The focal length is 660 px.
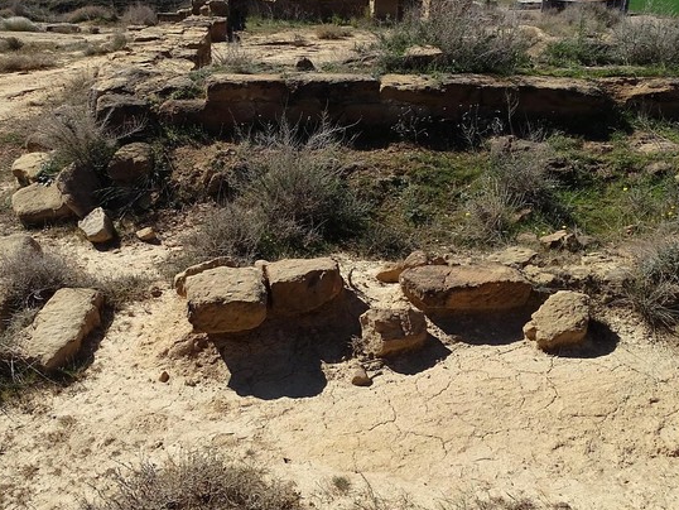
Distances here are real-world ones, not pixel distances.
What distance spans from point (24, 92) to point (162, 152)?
582 centimetres

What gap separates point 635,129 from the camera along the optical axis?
279 inches

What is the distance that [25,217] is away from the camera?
602 cm

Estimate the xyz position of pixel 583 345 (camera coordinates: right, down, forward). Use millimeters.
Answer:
(1545, 566, 4399)

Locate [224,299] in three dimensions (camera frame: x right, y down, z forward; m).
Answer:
(-0.73, 0.28, 4.17)

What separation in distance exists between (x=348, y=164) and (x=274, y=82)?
1.30 metres

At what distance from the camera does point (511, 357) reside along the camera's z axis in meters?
4.34

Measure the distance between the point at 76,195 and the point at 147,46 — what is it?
571 cm

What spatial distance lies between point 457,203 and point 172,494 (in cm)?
377

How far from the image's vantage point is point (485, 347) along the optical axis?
4457mm

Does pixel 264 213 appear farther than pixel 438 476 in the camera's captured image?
Yes

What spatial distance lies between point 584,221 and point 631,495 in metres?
2.91

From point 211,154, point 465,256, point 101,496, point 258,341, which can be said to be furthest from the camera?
point 211,154

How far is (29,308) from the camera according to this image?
459cm

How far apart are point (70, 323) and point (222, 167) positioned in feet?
8.20

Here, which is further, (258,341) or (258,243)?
(258,243)

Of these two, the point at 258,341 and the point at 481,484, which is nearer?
the point at 481,484

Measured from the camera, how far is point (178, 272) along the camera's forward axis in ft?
17.0

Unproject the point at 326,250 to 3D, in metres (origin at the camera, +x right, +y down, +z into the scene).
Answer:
(-0.11, -0.04, 5.48)

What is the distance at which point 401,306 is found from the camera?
4575 millimetres

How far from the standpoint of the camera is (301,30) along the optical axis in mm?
14471

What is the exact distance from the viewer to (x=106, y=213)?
602 centimetres

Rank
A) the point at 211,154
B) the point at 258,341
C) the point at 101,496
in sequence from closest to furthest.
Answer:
1. the point at 101,496
2. the point at 258,341
3. the point at 211,154
